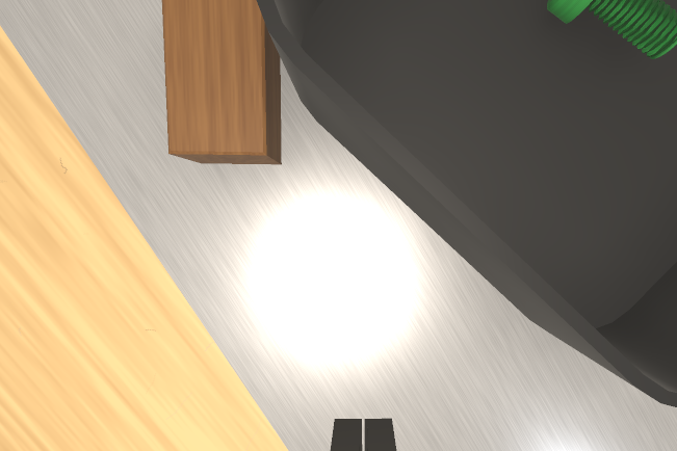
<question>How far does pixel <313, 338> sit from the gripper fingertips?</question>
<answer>Roughly 4.6 centimetres</answer>
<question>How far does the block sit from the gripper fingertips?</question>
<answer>Roughly 14.9 centimetres</answer>
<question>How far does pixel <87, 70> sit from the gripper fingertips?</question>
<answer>Roughly 19.7 centimetres</answer>
